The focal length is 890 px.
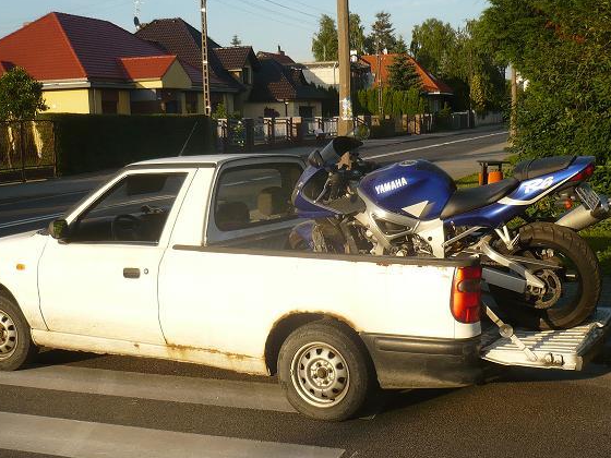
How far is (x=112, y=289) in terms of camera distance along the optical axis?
617cm

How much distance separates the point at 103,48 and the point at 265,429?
1762 inches

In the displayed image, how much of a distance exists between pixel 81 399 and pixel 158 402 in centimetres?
55

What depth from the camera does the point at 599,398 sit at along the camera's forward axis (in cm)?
588

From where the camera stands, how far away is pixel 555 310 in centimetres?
624

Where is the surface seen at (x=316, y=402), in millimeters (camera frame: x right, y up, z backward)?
(71, -1077, -5477)

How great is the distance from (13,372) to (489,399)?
11.7 ft

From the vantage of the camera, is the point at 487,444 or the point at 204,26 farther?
the point at 204,26

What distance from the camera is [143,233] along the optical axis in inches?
267

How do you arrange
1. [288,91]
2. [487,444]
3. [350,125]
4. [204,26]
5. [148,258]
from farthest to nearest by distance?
[288,91], [204,26], [350,125], [148,258], [487,444]

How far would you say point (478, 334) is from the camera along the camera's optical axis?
5.15 meters

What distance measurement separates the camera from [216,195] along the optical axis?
20.3 feet

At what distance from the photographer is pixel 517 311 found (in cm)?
635

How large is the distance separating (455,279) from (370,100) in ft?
251

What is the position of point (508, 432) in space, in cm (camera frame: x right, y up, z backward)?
(121, -121, -527)

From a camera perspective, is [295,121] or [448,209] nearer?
[448,209]

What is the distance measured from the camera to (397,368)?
521 cm

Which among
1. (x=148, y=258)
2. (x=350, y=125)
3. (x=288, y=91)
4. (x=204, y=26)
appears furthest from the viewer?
(x=288, y=91)

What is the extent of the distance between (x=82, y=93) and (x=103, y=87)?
114cm

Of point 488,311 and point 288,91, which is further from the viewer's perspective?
point 288,91

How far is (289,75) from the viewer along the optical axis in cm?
7305

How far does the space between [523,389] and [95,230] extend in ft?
11.2

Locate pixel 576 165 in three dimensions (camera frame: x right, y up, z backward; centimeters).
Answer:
(189, 45, -625)
